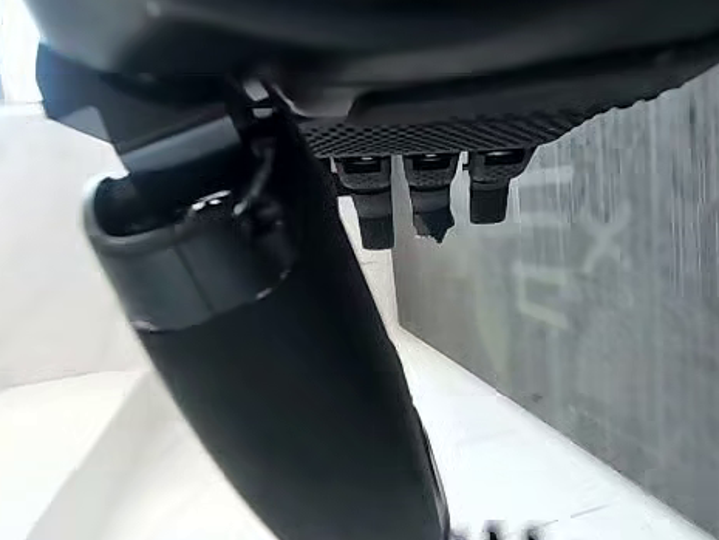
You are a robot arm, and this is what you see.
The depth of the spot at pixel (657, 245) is 82.8 cm.
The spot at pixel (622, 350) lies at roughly 94.3 cm from the camera.
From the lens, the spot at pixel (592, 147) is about 93.5 cm away.
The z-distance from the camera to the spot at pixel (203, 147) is 5.8 cm.
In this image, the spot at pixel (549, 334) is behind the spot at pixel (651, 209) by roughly 32.8 cm.
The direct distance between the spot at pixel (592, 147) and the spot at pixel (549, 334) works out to 46.7 cm.
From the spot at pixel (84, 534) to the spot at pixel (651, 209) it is 142.5 cm.
